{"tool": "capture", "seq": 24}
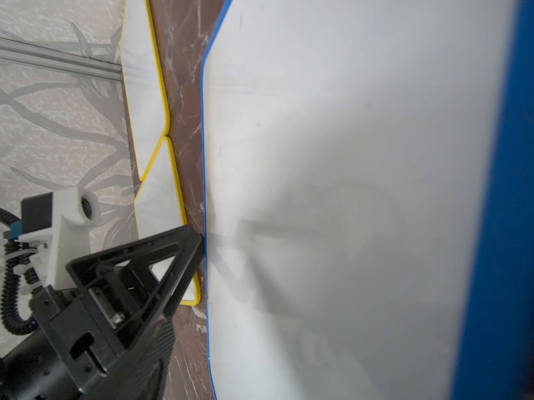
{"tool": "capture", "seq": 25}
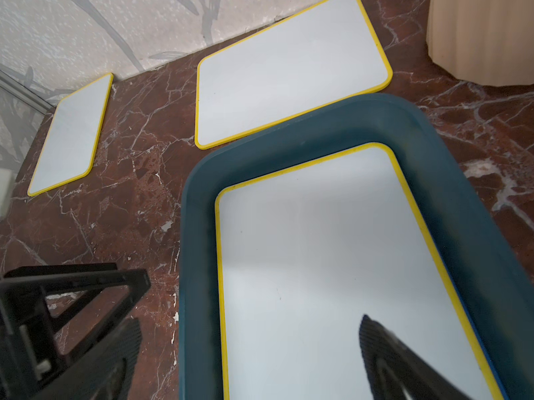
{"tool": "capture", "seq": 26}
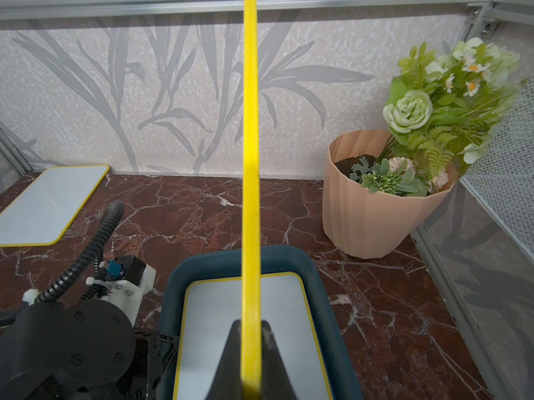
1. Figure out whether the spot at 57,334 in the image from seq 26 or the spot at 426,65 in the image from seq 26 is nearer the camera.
spot at 57,334 in the image from seq 26
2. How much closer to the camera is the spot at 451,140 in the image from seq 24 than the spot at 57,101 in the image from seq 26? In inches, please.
19.2
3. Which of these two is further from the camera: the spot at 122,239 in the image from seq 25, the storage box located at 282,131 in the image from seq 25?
spot at 122,239 in the image from seq 25
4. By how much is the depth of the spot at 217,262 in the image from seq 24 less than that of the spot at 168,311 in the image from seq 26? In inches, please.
4.6
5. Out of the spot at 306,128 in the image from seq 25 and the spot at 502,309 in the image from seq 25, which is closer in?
spot at 502,309 in the image from seq 25
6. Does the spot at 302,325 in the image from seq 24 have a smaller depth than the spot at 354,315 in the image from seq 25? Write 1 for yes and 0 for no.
1
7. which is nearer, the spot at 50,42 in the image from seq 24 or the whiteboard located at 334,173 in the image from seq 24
whiteboard located at 334,173 in the image from seq 24
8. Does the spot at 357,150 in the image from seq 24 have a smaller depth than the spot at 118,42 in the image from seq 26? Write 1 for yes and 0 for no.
1
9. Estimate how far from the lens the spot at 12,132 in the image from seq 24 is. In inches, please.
17.2
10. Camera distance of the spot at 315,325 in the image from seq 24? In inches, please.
5.2
